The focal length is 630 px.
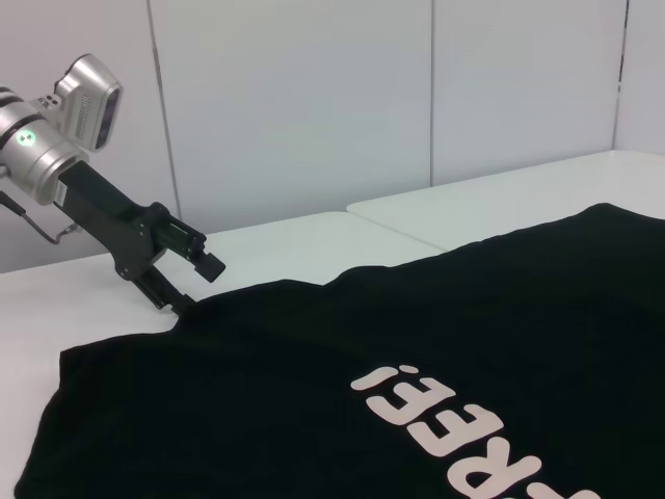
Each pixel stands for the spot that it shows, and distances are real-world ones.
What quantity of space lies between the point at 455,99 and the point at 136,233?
595mm

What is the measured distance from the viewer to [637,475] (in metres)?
0.330

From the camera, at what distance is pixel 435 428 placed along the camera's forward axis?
1.239ft

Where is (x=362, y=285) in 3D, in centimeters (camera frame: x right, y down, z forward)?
(2.2, 3.2, 59.0)

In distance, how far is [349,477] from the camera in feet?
1.119

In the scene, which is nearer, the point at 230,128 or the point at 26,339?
the point at 26,339

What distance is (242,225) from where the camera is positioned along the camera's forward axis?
87.0 cm

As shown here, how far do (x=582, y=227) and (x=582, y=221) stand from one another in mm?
24

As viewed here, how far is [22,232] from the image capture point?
29.73 inches

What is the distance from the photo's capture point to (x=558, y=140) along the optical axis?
1.077 m

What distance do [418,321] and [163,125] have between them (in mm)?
447

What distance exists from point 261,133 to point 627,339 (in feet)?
1.758

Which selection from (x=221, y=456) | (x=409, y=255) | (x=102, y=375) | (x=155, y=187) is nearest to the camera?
(x=221, y=456)

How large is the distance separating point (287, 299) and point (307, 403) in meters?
0.166

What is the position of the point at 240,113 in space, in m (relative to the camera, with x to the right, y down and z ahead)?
(-0.128, -0.179, 0.822)

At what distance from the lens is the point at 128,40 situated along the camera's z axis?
0.739 meters

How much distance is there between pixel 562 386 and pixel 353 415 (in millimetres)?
139

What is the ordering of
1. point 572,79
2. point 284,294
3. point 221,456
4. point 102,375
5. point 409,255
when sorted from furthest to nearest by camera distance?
point 572,79 > point 409,255 > point 284,294 > point 102,375 > point 221,456

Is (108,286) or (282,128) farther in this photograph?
(282,128)

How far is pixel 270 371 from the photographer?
1.470 feet

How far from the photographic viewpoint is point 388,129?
92.4 centimetres

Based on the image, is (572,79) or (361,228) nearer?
(361,228)

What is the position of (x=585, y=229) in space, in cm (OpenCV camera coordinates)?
(28.1, -2.5, 72.2)
